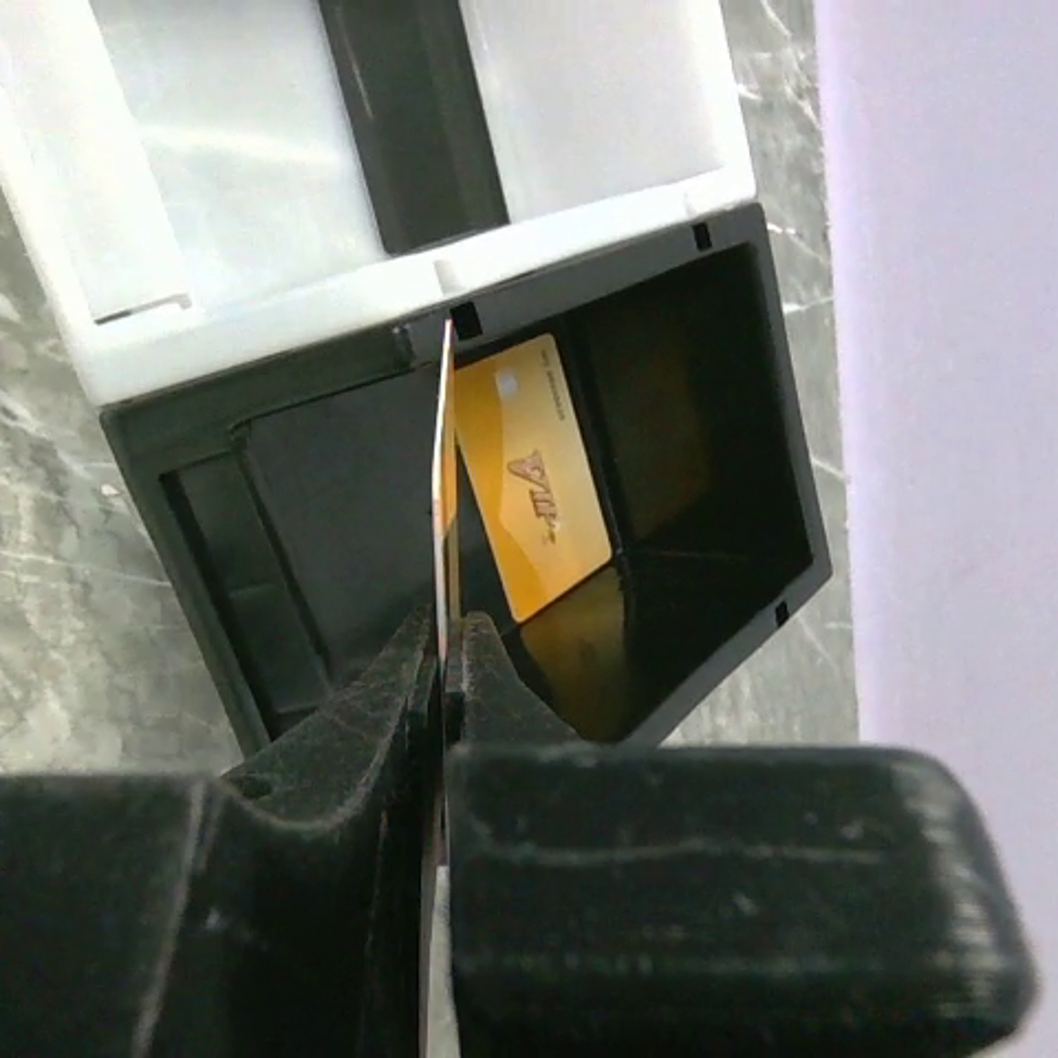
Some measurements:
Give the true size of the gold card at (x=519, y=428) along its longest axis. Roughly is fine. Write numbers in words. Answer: Eight centimetres.
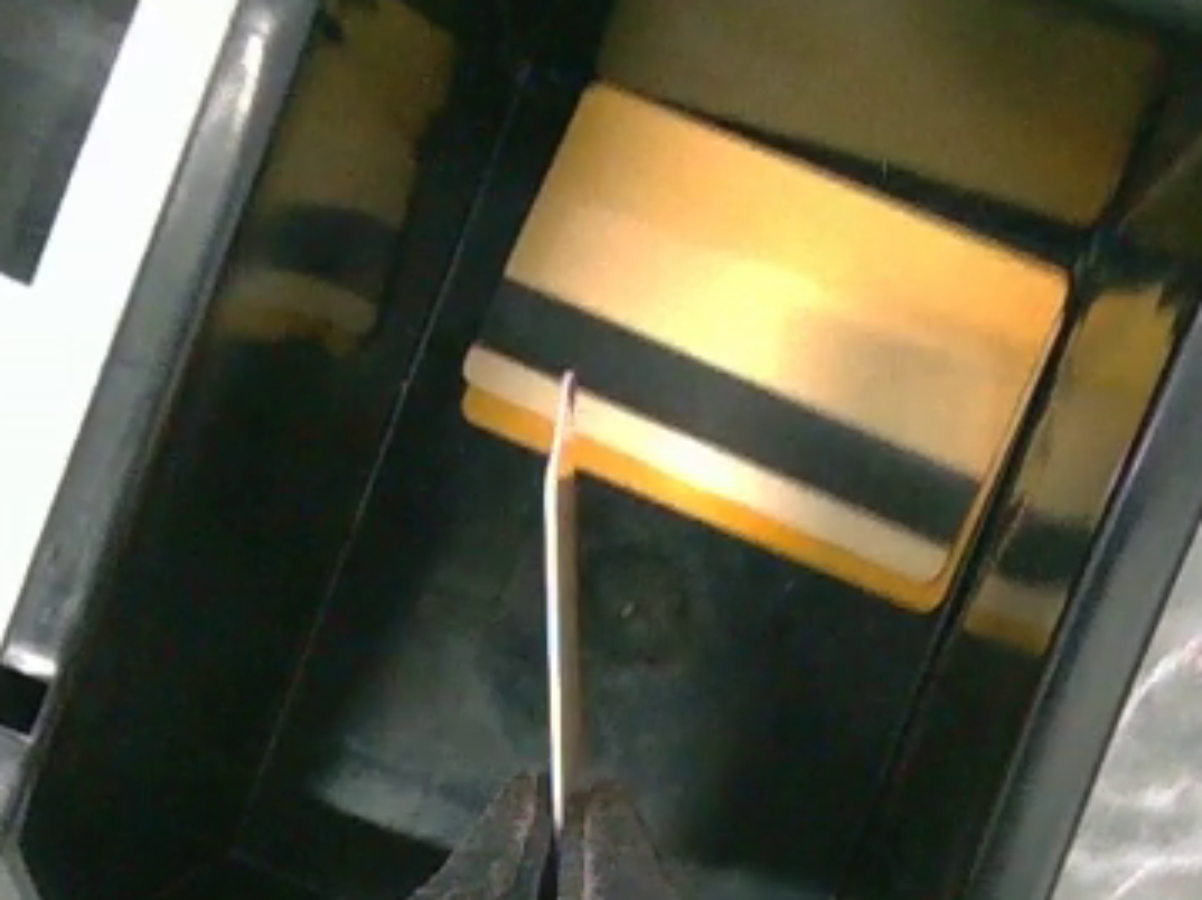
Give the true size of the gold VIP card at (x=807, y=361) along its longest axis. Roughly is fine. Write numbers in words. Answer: Nine centimetres.
